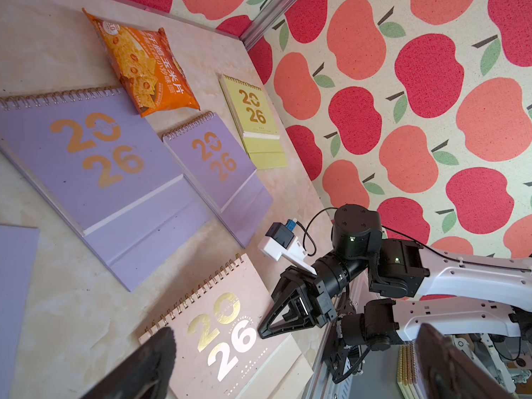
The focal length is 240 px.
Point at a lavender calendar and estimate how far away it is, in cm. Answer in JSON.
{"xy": [90, 154], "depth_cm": 28.3}
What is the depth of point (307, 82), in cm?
72.7
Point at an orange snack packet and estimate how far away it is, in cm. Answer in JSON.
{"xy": [146, 67], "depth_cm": 34.0}
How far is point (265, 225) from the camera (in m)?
0.501
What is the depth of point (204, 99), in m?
0.484
